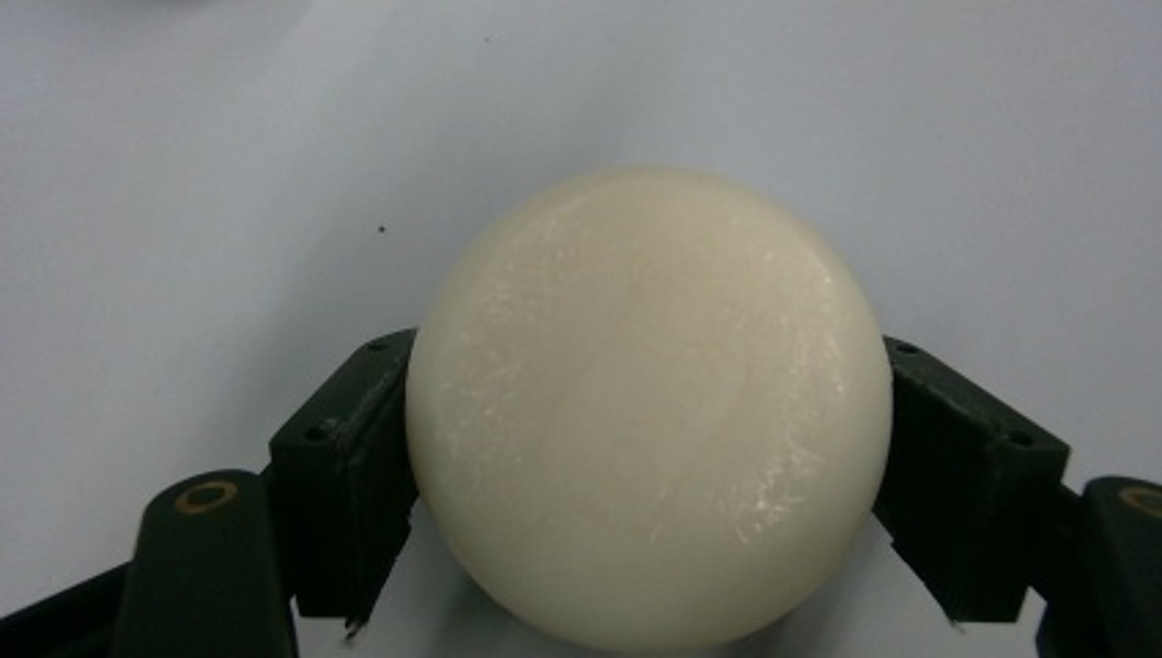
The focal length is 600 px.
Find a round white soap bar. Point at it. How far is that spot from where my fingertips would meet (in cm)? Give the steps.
Where the fingertips would meet: pixel (631, 368), depth ≈ 11.4 cm
Round white soap bar: pixel (650, 376), depth ≈ 6.6 cm
Forward = object depth - fingertip depth = 6.6 - 11.4 = -4.8 cm
Right of the fingertips ≈ -0.2 cm
Down from the fingertips ≈ -0.2 cm
Straight-line distance = √(forward² + right² + down²) = √((-4.8)² + (-0.2)² + (-0.2)²) = 4.8 cm
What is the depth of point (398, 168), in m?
0.122
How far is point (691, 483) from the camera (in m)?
0.063
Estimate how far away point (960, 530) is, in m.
0.070
